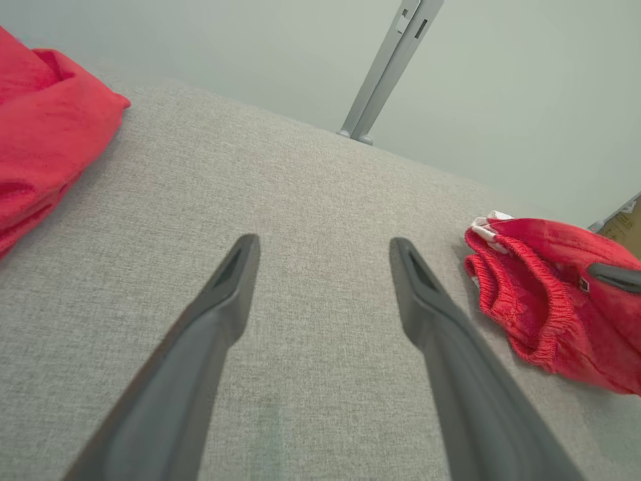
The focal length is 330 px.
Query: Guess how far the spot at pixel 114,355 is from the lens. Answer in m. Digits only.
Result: 0.143
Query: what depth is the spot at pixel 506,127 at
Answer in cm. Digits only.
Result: 75.4
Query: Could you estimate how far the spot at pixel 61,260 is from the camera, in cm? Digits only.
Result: 15.7
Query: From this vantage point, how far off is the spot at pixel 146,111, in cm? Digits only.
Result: 25.5
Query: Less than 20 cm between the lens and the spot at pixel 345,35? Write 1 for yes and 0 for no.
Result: 0
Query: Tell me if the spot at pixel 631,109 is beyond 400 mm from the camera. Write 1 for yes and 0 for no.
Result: 1
